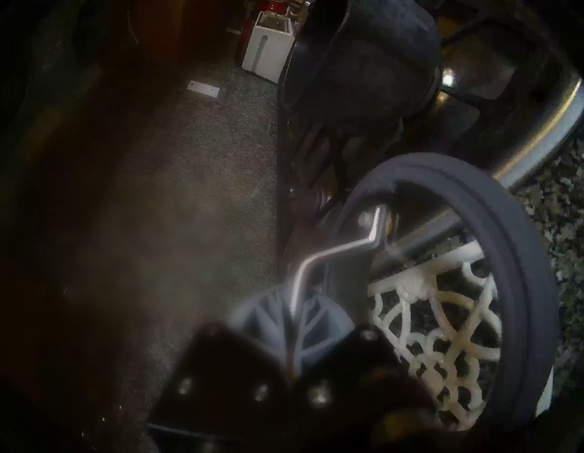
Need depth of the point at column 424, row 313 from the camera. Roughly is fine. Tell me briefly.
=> 16 cm, roughly.
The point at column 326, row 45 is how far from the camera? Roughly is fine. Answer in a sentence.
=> The point at column 326, row 45 sits about 24 cm away.
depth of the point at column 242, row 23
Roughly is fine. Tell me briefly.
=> Looks like 131 cm.
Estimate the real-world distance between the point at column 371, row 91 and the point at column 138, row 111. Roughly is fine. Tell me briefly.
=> roughly 70 cm
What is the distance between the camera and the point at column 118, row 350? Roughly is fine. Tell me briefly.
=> 32 cm from the camera.
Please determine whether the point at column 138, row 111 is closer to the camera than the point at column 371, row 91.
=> no
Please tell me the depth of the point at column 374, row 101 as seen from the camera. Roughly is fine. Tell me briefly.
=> Roughly 17 cm.
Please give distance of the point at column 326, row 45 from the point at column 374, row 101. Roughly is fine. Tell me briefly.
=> 13 cm or so.
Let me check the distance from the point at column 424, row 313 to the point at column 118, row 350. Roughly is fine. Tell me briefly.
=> 44 cm
